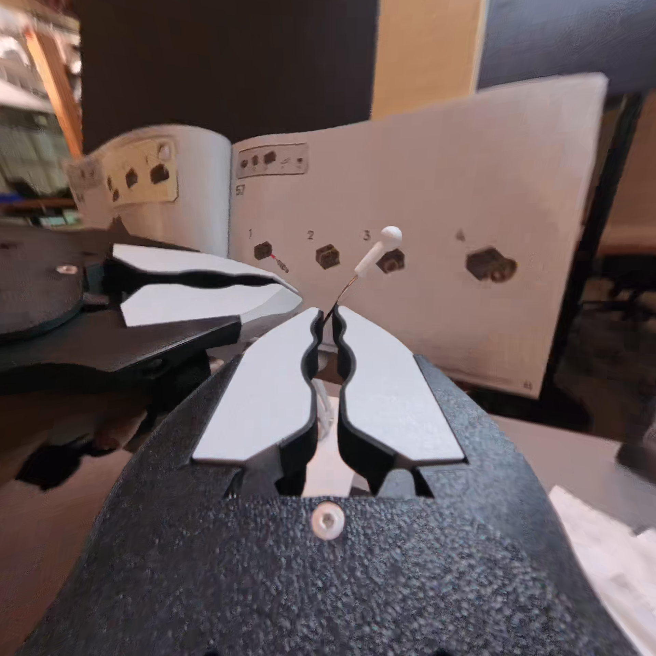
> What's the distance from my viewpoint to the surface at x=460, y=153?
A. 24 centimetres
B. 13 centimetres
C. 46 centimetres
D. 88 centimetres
B
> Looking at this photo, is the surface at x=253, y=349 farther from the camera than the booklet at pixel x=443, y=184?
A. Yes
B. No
B
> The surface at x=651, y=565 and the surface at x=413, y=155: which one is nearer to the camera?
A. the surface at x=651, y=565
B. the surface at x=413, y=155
B
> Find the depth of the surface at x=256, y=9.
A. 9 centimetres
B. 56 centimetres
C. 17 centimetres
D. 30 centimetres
C
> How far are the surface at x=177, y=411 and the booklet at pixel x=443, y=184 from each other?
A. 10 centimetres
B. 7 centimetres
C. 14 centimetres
C
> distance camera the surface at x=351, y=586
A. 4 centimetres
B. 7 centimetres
A
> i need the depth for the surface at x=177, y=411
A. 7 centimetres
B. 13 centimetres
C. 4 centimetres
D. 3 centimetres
A
